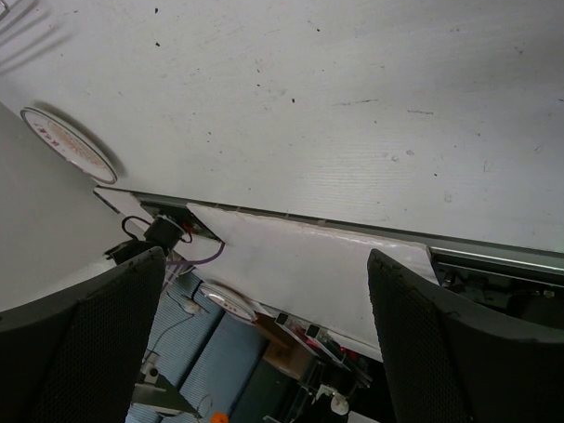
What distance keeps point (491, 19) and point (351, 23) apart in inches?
2.81

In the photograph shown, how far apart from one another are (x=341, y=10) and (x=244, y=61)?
0.310 ft

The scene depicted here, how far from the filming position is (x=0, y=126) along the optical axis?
0.756m

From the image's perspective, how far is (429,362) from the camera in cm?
8.8

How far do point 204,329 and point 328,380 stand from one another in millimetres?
3305

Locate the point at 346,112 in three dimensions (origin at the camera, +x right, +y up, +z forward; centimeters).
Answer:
(4.7, 7.2, 26.8)

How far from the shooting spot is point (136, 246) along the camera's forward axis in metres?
0.654

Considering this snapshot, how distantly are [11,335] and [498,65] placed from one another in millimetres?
224

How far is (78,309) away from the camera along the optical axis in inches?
3.32

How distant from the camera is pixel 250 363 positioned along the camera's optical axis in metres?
4.377

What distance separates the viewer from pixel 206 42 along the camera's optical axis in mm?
279

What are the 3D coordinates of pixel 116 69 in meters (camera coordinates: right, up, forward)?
(-0.173, 0.148, 0.377)

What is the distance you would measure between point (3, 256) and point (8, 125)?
28.2 centimetres

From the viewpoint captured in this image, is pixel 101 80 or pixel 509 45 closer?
pixel 509 45

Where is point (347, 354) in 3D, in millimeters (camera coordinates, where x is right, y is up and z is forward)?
(194, -420, 1062)

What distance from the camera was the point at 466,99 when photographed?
211mm

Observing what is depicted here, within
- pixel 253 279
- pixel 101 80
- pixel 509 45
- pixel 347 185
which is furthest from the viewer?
pixel 253 279

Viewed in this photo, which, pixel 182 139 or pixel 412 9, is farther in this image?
pixel 182 139

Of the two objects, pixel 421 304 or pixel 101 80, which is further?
pixel 101 80

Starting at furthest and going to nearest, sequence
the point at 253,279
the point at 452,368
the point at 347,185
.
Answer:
the point at 253,279, the point at 347,185, the point at 452,368

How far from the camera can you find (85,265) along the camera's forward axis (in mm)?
921

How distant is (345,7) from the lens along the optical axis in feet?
0.662

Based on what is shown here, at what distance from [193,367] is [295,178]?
13.875 ft
